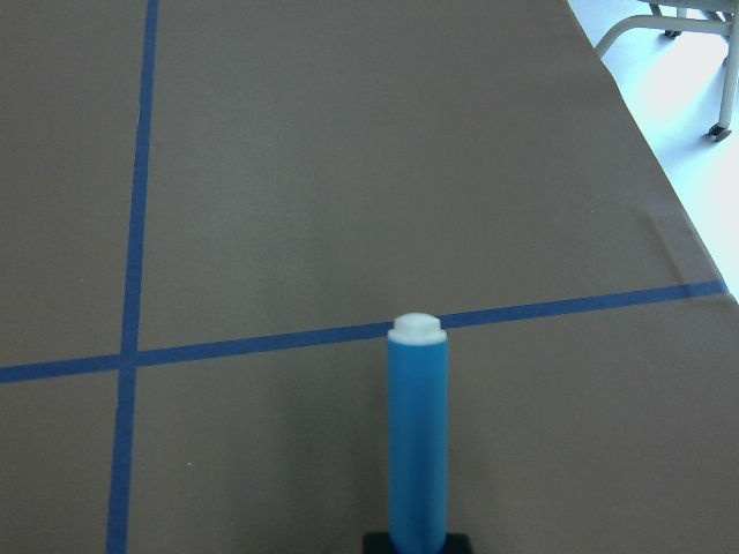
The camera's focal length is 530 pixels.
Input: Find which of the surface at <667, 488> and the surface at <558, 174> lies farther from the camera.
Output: the surface at <558, 174>
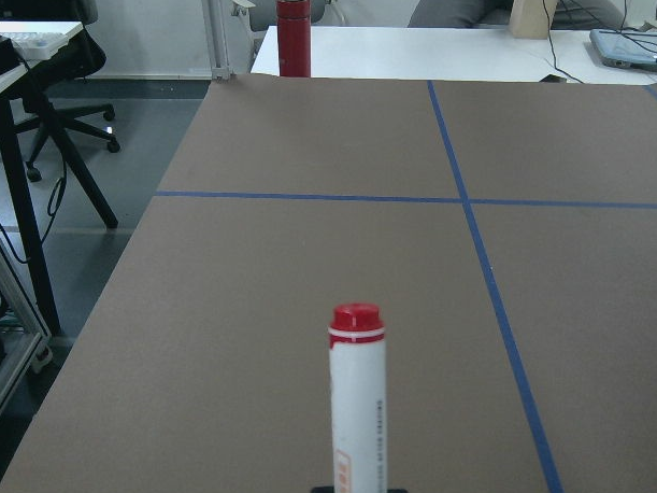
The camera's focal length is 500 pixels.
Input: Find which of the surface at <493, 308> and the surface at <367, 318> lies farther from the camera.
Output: the surface at <493, 308>
